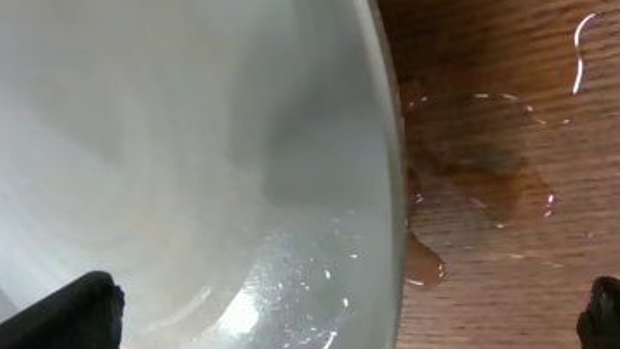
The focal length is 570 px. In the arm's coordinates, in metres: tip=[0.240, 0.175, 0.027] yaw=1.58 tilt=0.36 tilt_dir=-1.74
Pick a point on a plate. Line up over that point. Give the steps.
Plate: at (98, 89)
Spot straight below the gripper: (407, 196)
Error right in the picture ~ -0.072 m
Error up in the picture ~ 0.021 m
Picture right, in the arm's axes = (cos(yaw), sin(yaw)) = (cos(1.58), sin(1.58)) = (-0.009, 1.000)
Picture up, in the arm's axes = (-sin(yaw), cos(yaw)) = (-1.000, -0.009)
Move = error right * picture right + error up * picture up = -0.072 * (-0.009, 1.000) + 0.021 * (-1.000, -0.009) = (-0.020, -0.072) m
New position = tip + move = (0.240, 0.175) + (-0.020, -0.072) = (0.220, 0.103) m
Distance to move = sqrt((-0.020)**2 + (-0.072)**2) = 0.075 m
Lined up to begin with (within 0.02 m)? 0.075 >= 0.02, so no
